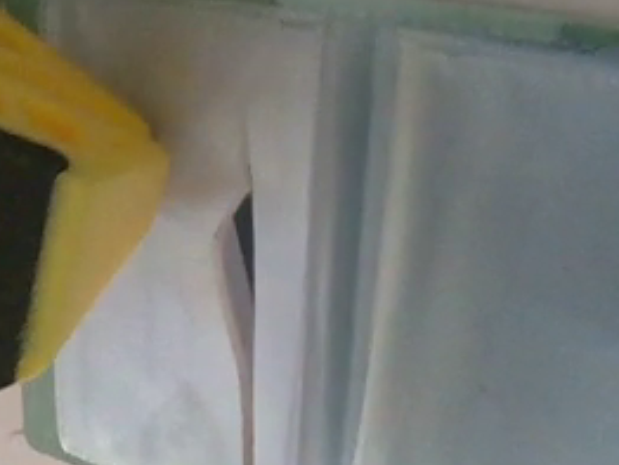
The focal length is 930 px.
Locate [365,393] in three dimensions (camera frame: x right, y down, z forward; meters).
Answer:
(0.009, 0.027, 0.154)

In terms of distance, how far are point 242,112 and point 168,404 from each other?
0.203 ft

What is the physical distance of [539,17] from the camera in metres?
0.123

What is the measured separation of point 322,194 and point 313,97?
1.5 cm

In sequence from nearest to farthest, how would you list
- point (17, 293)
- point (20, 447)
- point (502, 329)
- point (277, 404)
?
point (17, 293), point (502, 329), point (277, 404), point (20, 447)

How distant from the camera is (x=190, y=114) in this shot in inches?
6.20

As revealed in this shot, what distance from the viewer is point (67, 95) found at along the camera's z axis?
0.460 feet

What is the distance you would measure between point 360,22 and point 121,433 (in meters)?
0.101

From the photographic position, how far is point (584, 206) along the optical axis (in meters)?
0.127

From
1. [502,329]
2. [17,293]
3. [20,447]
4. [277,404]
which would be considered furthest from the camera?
[20,447]

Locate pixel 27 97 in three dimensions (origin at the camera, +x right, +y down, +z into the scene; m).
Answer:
(-0.039, -0.019, 0.126)

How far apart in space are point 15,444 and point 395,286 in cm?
11.8

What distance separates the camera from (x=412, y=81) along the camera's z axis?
0.443 ft

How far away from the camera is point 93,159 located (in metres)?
0.123

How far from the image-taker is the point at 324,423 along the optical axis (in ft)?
0.520

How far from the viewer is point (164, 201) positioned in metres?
0.166

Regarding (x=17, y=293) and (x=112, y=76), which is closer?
(x=17, y=293)

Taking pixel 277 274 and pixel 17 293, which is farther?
pixel 277 274

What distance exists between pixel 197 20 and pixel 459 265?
0.058 metres

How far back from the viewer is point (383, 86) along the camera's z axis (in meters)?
0.138

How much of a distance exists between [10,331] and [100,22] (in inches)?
2.60

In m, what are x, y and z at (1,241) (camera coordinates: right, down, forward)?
(-0.038, 0.001, 0.112)

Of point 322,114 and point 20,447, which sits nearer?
point 322,114
